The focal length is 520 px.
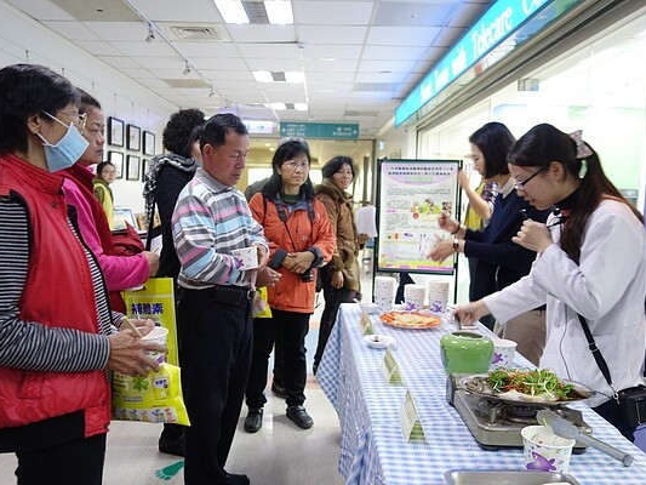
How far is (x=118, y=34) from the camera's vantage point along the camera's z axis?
16.9ft

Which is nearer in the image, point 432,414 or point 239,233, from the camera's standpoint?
point 432,414

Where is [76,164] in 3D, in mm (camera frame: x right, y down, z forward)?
(-604, -192, 1257)

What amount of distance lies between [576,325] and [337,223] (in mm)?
2071

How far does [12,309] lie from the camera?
0.92 m

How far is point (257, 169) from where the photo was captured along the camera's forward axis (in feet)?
65.2

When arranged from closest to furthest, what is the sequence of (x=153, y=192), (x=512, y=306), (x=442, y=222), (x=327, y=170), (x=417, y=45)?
(x=512, y=306), (x=153, y=192), (x=442, y=222), (x=327, y=170), (x=417, y=45)

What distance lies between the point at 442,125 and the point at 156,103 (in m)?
4.71

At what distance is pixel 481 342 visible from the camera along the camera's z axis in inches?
53.6

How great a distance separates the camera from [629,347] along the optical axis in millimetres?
1366

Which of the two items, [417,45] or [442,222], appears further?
[417,45]

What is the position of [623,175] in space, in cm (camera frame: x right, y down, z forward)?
(180, -40, 315)

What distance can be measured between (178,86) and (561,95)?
549 cm

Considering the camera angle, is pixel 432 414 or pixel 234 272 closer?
pixel 432 414

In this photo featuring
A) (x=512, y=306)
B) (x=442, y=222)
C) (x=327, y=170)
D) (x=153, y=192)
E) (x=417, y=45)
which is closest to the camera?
(x=512, y=306)

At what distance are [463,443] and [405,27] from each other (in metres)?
4.54

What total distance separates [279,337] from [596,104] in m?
2.57

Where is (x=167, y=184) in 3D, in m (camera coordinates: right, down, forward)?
(-0.61, -0.23, 2.01)

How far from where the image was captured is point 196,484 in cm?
184

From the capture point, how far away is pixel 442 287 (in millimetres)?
2127

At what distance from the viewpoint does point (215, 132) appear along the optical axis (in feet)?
5.98

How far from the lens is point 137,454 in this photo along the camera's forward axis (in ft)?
7.93

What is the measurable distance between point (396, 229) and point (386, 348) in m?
2.04
